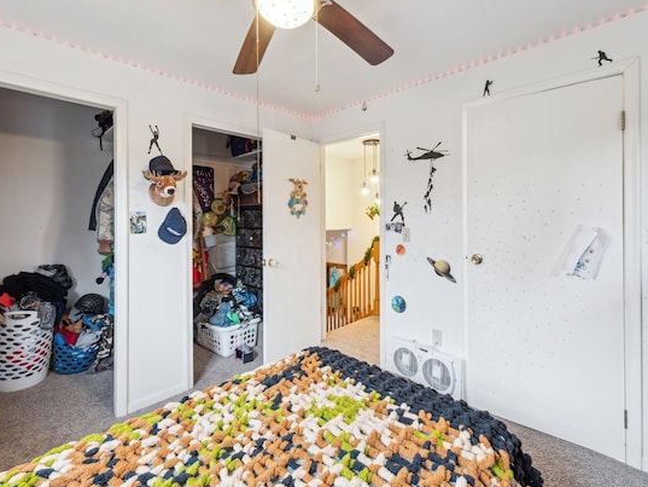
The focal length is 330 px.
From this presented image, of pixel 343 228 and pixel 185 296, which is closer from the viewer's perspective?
pixel 185 296

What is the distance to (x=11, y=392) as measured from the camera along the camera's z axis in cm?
240

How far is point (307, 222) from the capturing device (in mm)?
3135

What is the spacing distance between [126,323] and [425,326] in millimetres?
2123

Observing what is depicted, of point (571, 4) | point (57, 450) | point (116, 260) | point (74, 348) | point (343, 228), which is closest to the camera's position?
point (57, 450)

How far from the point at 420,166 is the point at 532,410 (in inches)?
69.2

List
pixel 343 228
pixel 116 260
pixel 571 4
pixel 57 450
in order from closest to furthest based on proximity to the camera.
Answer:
pixel 57 450, pixel 571 4, pixel 116 260, pixel 343 228

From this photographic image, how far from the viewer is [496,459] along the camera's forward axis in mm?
1004

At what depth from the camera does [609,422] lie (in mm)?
1852

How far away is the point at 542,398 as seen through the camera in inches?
81.0

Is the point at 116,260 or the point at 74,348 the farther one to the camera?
the point at 74,348

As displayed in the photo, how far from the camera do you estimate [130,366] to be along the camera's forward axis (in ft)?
7.18

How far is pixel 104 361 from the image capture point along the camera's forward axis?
9.22ft

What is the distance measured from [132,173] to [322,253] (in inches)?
72.6

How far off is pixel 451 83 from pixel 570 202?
43.1 inches

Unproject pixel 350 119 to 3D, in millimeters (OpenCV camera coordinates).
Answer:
(234, -1121, 2984)

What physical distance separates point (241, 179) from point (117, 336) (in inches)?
78.3

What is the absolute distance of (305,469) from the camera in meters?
0.92

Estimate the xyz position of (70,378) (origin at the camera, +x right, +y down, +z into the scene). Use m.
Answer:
(-2.07, 1.10, 2.64)

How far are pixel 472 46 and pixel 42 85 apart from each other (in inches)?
98.7

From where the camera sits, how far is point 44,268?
281 cm

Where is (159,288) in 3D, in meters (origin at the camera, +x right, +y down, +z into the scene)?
(-1.17, 0.32, 2.31)
